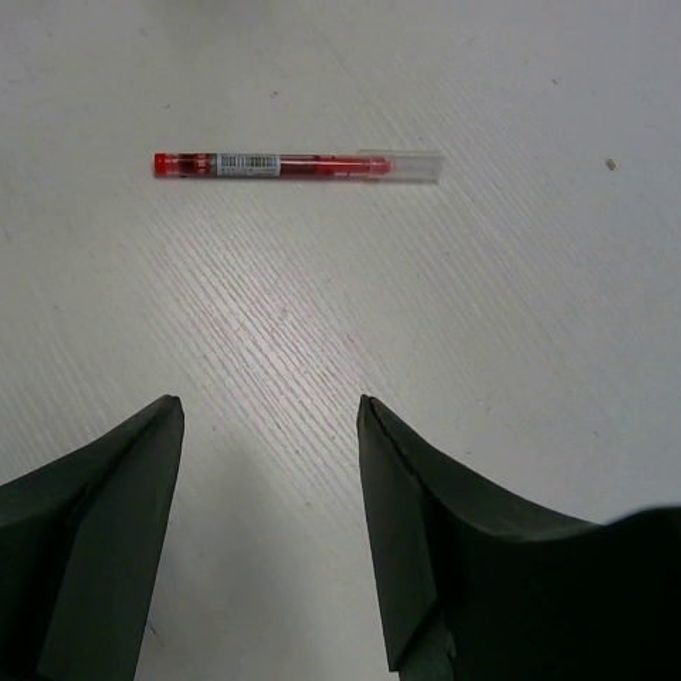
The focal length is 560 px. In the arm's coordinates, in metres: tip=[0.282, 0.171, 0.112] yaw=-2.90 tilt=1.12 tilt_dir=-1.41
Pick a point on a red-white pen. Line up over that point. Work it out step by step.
Red-white pen: pixel (410, 166)
Going straight down, the gripper lands at: (240, 435)
Offset right in the image ≈ 0.081 m
Offset up in the image ≈ 0.133 m
Image right, in the arm's axes = (cos(yaw), sin(yaw)) = (cos(-2.90), sin(-2.90)) = (-0.971, -0.239)
Image up, in the arm's axes = (-sin(yaw), cos(yaw)) = (0.239, -0.971)
Move = offset right × image right + offset up × image up = 0.081 × (-0.971, -0.239) + 0.133 × (0.239, -0.971) = (-0.047, -0.149) m
Target = tip + move = (0.282, 0.171) + (-0.047, -0.149) = (0.235, 0.022) m
Distance to move = √((-0.047)² + (-0.149)²) = 0.156 m
Lined up already (within 0.02 m)? 0.156 ≥ 0.02, so no
